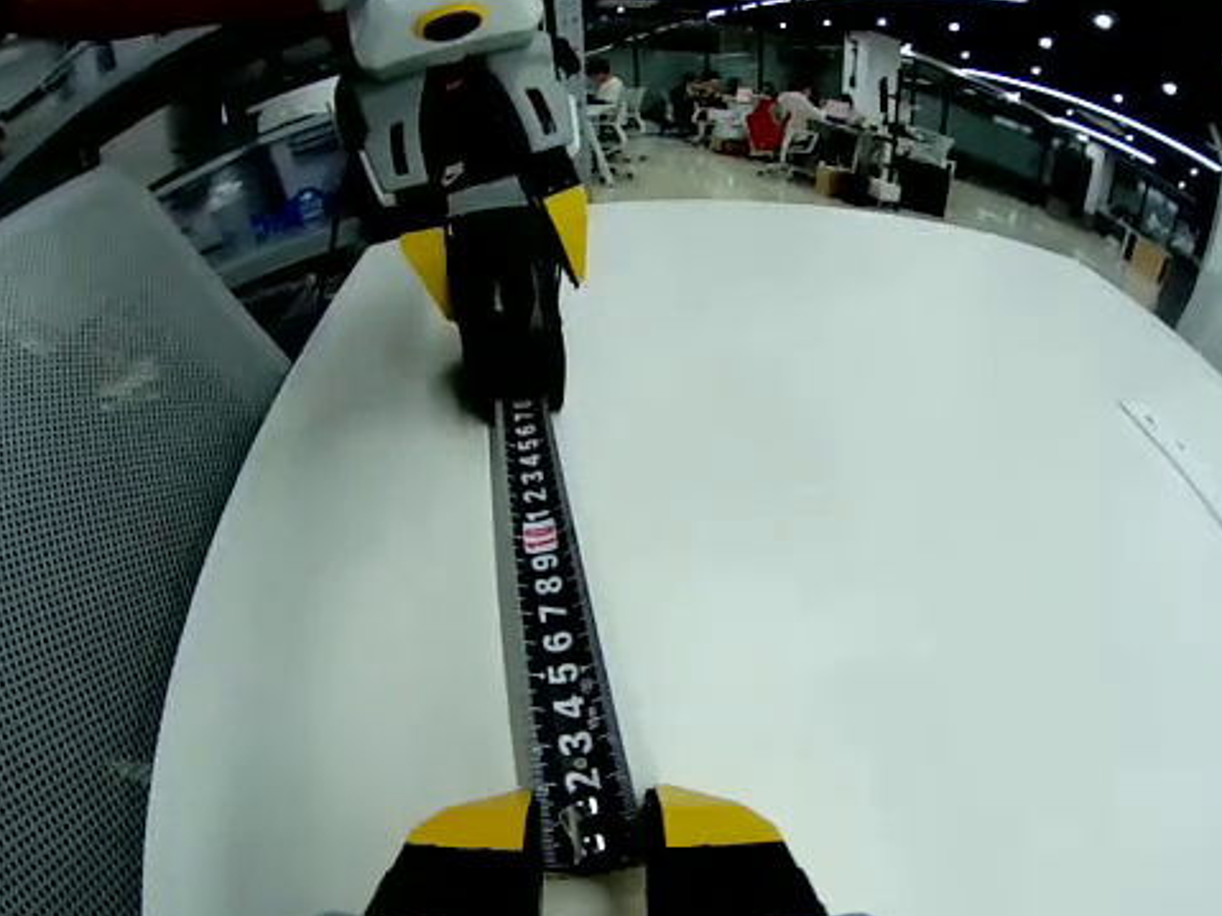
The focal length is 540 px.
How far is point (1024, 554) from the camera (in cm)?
17.2
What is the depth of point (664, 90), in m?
4.262
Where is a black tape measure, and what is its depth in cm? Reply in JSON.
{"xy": [585, 794], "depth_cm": 11.9}
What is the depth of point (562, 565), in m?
0.168
